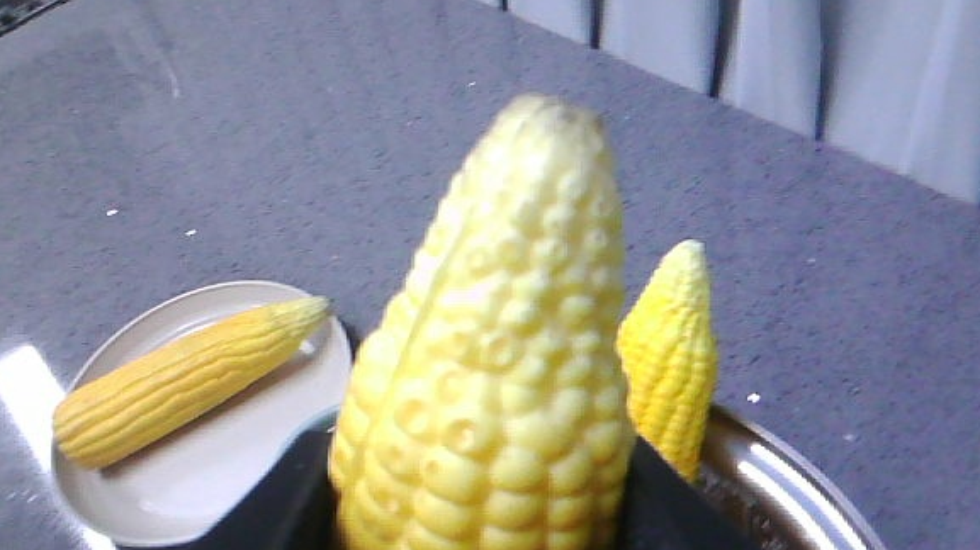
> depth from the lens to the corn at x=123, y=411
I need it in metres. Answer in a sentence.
Seen from the camera, the corn at x=123, y=411 lies at a depth of 0.511 m.
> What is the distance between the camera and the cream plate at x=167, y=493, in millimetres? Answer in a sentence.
The z-distance from the camera to the cream plate at x=167, y=493 is 511 mm.
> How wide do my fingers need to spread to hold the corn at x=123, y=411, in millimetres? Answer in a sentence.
The corn at x=123, y=411 measures 48 mm across.
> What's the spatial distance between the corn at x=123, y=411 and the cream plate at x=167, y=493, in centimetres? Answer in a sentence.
The Euclidean distance from the corn at x=123, y=411 to the cream plate at x=167, y=493 measures 5.6 cm.
